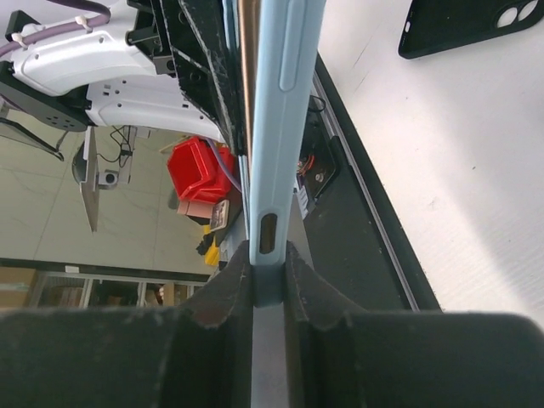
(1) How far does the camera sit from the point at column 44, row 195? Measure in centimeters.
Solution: About 257.6 cm.
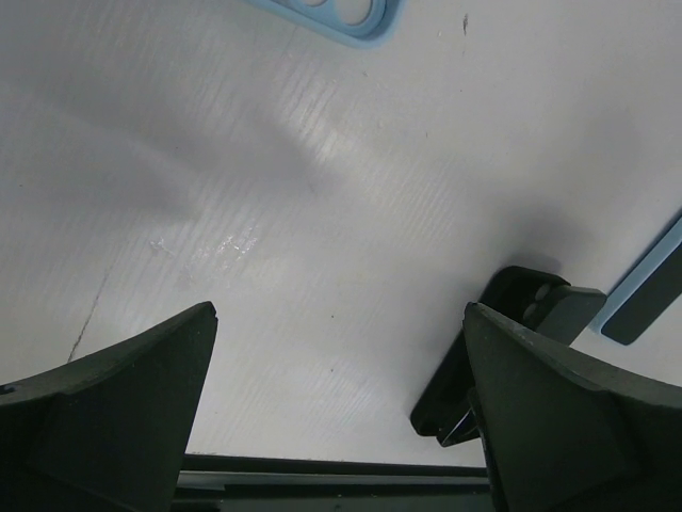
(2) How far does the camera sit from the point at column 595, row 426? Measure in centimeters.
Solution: About 7.1 cm.
